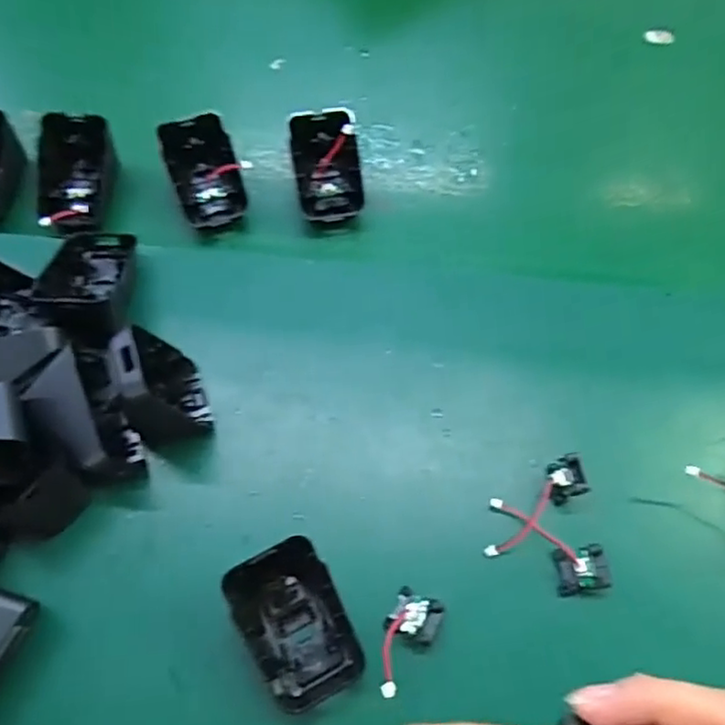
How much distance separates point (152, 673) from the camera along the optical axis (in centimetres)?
29.6

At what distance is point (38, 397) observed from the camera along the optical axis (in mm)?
317

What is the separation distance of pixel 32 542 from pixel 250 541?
0.109 m

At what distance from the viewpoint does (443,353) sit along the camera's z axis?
0.372 meters

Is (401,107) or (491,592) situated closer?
(491,592)

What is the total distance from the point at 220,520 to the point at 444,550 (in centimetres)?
11.5

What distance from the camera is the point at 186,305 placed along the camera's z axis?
0.383 metres

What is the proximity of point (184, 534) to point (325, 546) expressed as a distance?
72 millimetres

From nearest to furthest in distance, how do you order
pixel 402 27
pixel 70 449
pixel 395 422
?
1. pixel 70 449
2. pixel 395 422
3. pixel 402 27

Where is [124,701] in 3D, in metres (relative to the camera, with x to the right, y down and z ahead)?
(-0.108, 0.154, 0.292)

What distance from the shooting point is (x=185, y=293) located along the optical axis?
0.388 m

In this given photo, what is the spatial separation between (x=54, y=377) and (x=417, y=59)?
2.691ft

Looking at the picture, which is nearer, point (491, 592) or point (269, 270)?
point (491, 592)

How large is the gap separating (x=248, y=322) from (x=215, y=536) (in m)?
0.124

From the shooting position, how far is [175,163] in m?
0.406

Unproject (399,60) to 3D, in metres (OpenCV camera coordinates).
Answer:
(0.056, -0.453, 0.965)

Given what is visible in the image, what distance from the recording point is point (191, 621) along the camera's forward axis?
307 mm

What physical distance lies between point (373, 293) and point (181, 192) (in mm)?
139

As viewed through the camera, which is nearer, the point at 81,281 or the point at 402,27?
the point at 81,281

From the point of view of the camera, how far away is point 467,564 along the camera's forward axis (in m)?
0.321

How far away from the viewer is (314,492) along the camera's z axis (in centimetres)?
33.3

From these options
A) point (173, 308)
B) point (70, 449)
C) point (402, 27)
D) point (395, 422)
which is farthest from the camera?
point (402, 27)

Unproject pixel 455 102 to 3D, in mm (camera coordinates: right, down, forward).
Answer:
(139, -389, 960)
